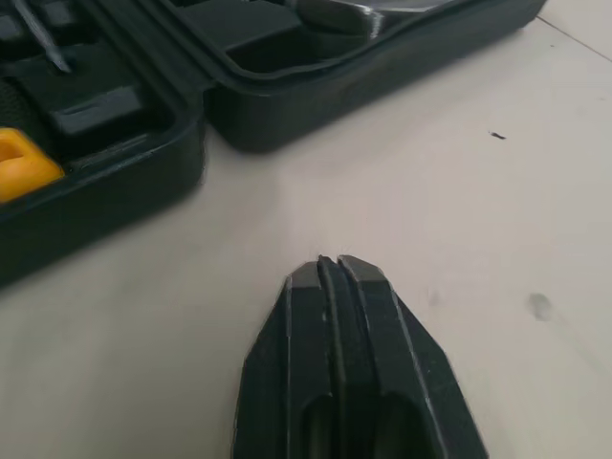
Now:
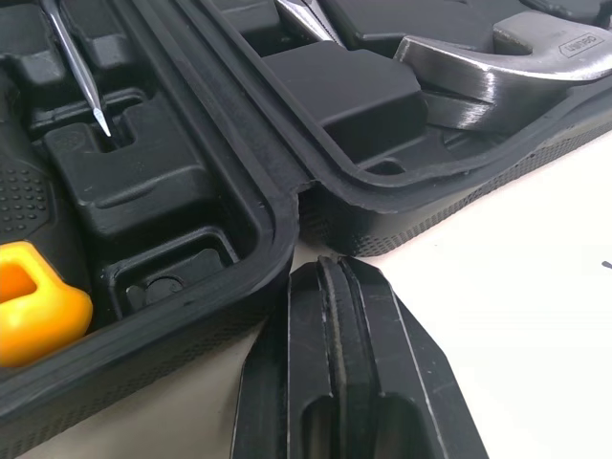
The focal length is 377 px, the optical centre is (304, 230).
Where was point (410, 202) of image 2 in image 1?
[282, 90]
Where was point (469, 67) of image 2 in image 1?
[337, 5]
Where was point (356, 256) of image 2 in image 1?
[263, 150]
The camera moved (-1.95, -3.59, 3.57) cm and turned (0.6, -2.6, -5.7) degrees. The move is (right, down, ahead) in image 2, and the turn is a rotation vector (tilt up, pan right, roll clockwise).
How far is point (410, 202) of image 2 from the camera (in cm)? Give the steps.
In image 1: (282, 90)
Lens distortion: small
Without the rotation = (282, 90) rotated by (-0.6, 2.6, 5.7) degrees = (313, 94)
Parallax in y = 94 - 202 = -108 px
Pixels from centre = 94 - 230 = -136 px
Depth = (focal length · move down - pixels from centre · move ahead) / parallax = (377 · (-3.59) - (-136) · 3.57) / (-108) = (-1353.43 - (-485.52)) / (-108) = -867.91 / (-108) = 8.0 cm
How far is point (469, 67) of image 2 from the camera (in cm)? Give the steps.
In image 1: (337, 5)
Lens distortion: small
Without the rotation = (337, 5) rotated by (-0.6, 2.6, 5.7) degrees = (376, 14)
Parallax in x = 376 - 469 = -93 px
Pixels from centre = 376 - 304 = 72 px
Depth = (focal length · move right - pixels from centre · move ahead) / parallax = (377 · (-1.95) - 72 · 3.57) / (-93) = (-735.15 - 257.04) / (-93) = -992.19 / (-93) = 10.7 cm
